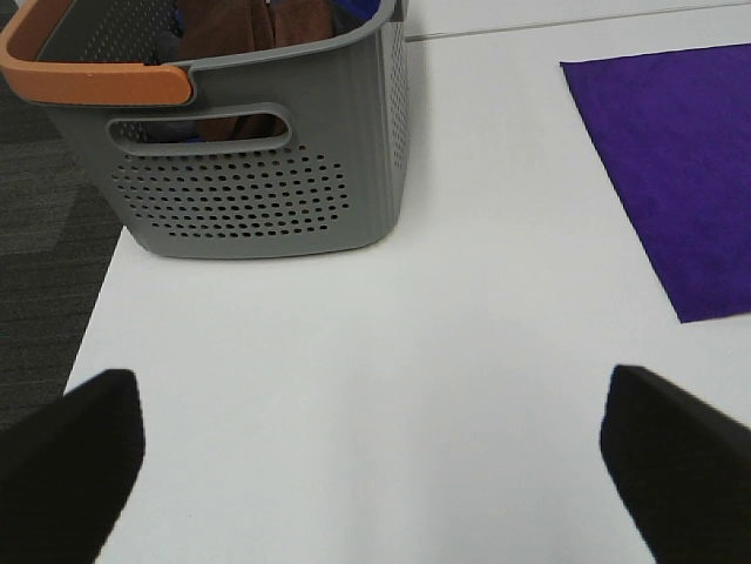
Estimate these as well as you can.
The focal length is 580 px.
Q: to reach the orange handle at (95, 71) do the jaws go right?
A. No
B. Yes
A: A. No
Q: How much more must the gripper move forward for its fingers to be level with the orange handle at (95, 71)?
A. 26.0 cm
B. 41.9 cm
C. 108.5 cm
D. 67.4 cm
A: A. 26.0 cm
